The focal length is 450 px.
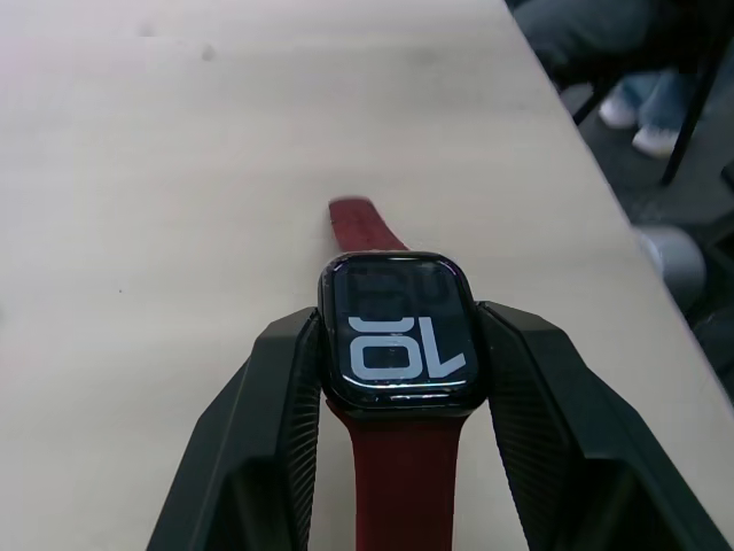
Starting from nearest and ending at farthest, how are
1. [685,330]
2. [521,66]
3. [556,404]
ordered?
[556,404] < [685,330] < [521,66]

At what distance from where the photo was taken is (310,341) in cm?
8.4

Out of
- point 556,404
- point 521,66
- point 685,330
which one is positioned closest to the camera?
point 556,404

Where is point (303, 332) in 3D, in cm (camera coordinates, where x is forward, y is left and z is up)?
(8.5, 1.2, -1.1)

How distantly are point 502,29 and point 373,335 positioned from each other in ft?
0.984

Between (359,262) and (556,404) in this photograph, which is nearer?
(556,404)

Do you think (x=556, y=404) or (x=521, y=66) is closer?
(x=556, y=404)

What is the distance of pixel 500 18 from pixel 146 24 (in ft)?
0.830

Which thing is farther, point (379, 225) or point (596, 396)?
point (379, 225)

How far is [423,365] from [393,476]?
0.024 meters

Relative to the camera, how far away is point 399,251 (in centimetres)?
10.8

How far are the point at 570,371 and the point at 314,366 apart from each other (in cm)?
4.5

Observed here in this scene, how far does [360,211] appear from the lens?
0.645 feet

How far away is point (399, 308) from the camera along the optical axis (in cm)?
9.6

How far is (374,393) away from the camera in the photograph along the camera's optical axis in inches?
3.25

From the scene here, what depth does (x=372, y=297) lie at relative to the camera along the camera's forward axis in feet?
0.320

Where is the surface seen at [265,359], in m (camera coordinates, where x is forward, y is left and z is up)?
(0.074, 0.017, -0.014)

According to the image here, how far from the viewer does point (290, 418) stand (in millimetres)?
63

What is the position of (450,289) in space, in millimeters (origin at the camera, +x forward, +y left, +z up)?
(100, -19, -3)

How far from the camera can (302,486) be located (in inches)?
2.70

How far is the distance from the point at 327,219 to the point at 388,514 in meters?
0.132

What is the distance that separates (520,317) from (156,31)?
33.3 centimetres

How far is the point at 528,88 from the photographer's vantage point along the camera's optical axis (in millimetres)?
265
